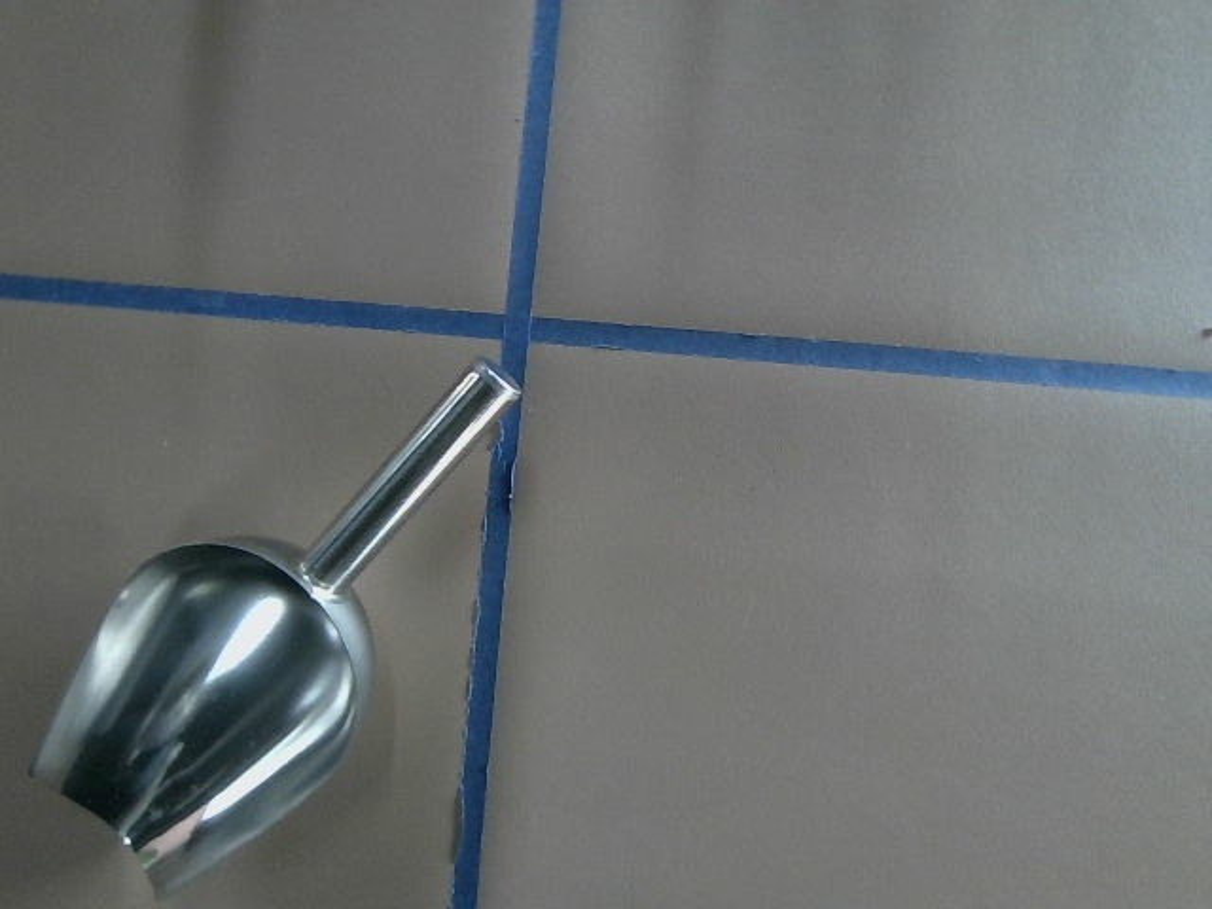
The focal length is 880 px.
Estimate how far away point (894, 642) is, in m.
0.33
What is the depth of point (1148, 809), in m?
0.33
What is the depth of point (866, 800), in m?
0.33
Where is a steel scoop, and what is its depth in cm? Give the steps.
Position in the image: (213, 705)
Opposite edges: (173, 549), (372, 654)
Size in pixels = √((372 - 173)² + (654 - 549)²) = 225 px
Physical size ≈ 7.7 cm
Distance = focal length · physical size / size in pixels = 880 · 7.7 / 225 = 30.1 cm
